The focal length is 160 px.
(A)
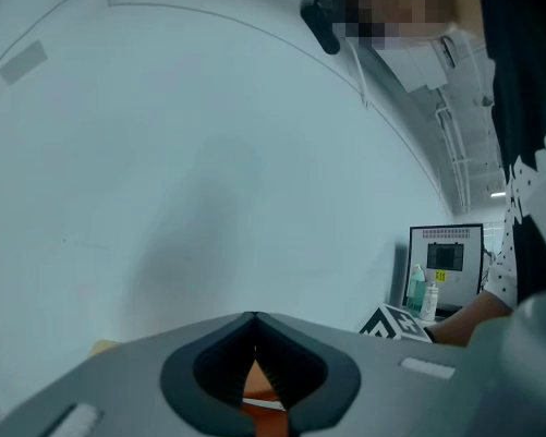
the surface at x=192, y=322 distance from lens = 0.348 m
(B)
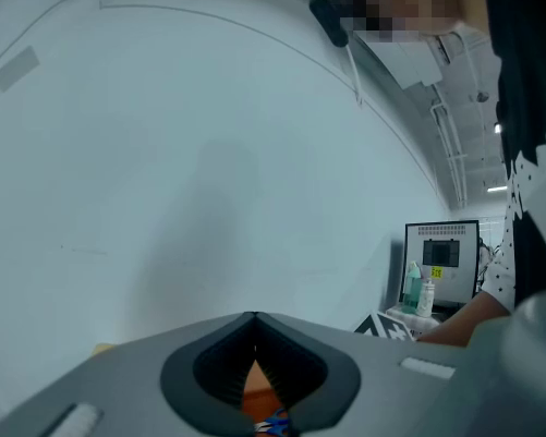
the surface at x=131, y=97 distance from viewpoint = 0.329 m
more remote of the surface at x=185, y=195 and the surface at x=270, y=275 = the surface at x=270, y=275
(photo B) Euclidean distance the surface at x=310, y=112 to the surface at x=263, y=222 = 0.561 m
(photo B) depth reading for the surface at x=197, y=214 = 0.406 m
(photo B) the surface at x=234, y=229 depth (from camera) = 0.453 m
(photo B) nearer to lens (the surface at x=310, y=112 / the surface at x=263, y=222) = the surface at x=263, y=222
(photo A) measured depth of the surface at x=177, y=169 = 0.378 m
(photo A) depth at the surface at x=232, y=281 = 0.417 m
